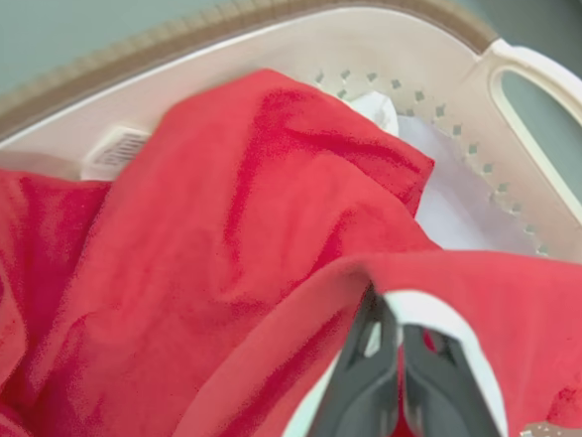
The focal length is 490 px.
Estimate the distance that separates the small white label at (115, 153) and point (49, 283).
5.9 cm
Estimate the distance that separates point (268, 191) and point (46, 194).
8.2 cm
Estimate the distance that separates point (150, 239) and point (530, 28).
36.1 cm
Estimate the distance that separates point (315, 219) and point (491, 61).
10.2 cm
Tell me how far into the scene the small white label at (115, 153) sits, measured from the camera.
22.3 cm
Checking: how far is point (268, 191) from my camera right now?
21.5 cm
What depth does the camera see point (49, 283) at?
20.6 cm
